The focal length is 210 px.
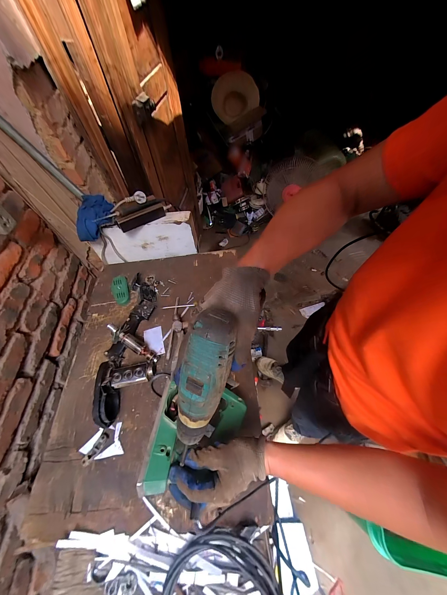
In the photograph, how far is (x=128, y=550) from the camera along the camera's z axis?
0.379 m

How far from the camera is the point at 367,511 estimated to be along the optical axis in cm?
27.9

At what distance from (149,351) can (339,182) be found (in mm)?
527

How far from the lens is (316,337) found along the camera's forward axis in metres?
0.488

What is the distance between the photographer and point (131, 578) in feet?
1.202

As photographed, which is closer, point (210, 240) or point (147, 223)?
point (147, 223)

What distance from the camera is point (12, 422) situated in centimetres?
56.7

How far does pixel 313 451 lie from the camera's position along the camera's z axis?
33.4cm

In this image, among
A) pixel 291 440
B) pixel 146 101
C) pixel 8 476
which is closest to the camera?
pixel 8 476

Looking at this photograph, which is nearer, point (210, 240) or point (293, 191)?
point (293, 191)

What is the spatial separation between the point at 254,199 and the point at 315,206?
170.7 centimetres

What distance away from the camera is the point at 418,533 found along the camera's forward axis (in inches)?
9.93

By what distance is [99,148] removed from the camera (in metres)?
0.806

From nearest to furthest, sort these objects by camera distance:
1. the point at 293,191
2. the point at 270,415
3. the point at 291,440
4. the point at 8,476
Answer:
the point at 8,476 → the point at 291,440 → the point at 270,415 → the point at 293,191

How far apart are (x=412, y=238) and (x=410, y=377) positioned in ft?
0.551

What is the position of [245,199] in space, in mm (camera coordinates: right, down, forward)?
(187, -843, 1836)

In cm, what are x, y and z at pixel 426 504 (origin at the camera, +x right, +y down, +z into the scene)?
(24.2, 24.7, 25.6)

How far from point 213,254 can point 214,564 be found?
0.700m

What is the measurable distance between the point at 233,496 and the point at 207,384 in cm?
21.0

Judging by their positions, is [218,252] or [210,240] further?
[210,240]

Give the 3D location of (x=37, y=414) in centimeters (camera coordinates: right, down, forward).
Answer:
(-54.8, 34.5, 63.4)

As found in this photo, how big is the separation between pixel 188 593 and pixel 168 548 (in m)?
0.067

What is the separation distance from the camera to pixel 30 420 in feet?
2.009
